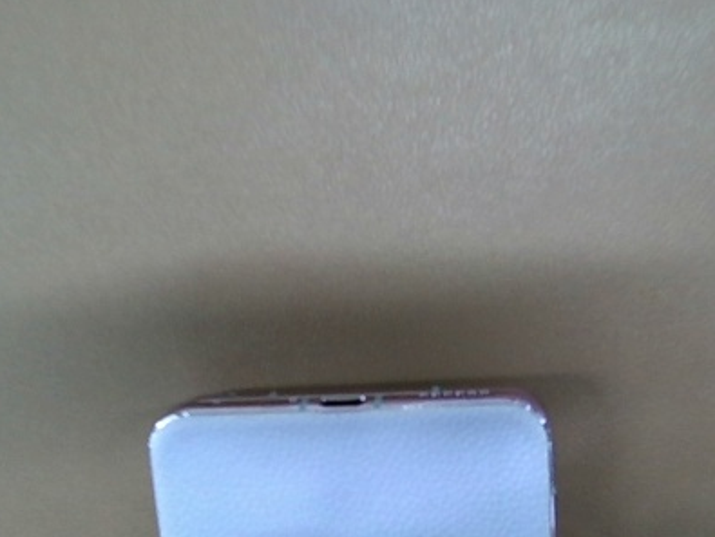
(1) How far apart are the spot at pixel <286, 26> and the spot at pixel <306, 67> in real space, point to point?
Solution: approximately 0.008 m
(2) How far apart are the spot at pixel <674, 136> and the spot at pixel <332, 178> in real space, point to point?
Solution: approximately 0.065 m
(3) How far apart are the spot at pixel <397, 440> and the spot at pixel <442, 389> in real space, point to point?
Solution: approximately 0.016 m
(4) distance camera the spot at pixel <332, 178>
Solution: approximately 0.136 m
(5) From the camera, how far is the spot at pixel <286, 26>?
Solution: approximately 0.135 m
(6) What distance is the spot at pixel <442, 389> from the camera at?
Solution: approximately 0.134 m
